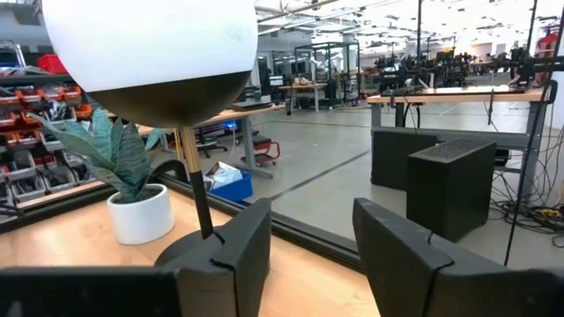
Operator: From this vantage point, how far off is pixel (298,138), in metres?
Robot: 4.62 m
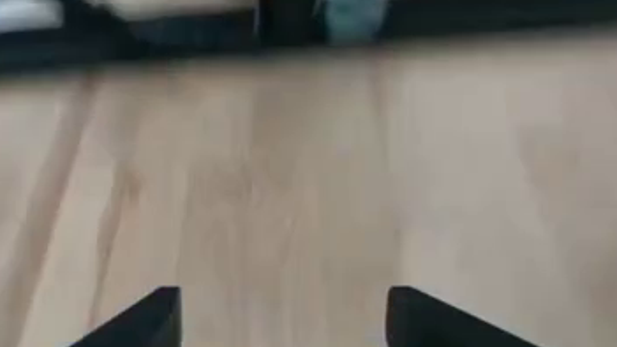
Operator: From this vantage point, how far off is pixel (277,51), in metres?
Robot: 0.51 m
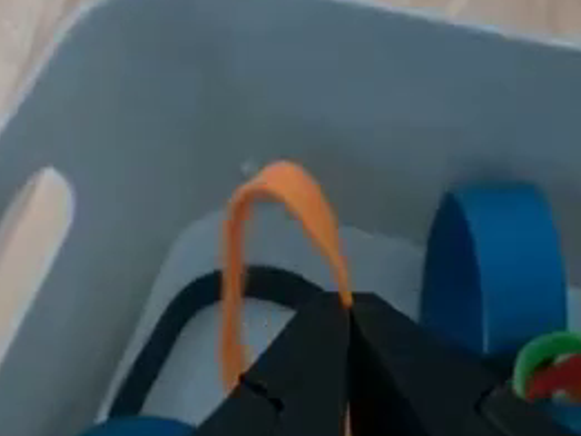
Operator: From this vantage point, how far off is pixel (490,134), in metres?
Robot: 0.14 m
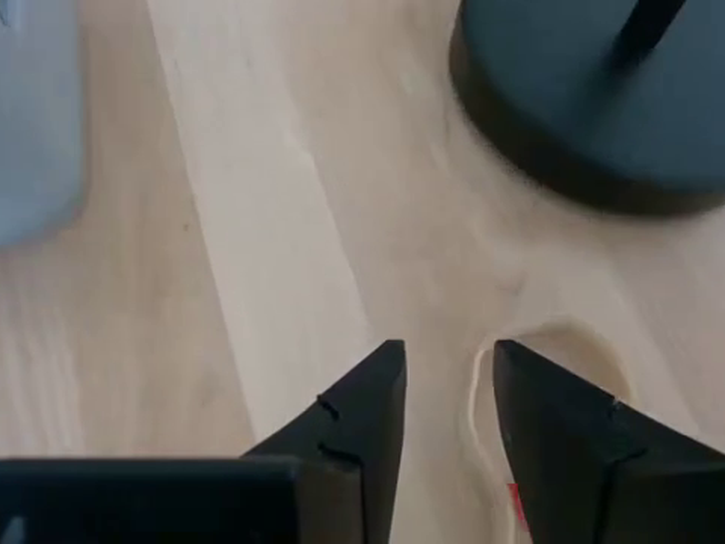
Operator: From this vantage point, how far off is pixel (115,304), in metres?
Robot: 0.17 m
